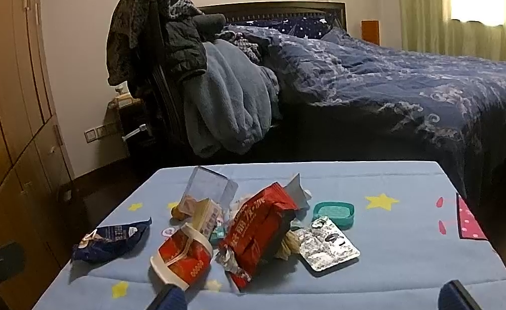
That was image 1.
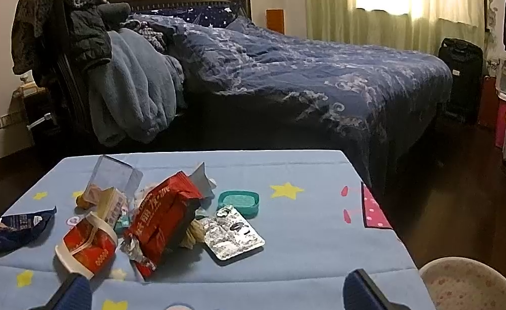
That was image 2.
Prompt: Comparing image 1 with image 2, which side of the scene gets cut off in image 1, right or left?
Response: right

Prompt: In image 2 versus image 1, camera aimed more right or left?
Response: right

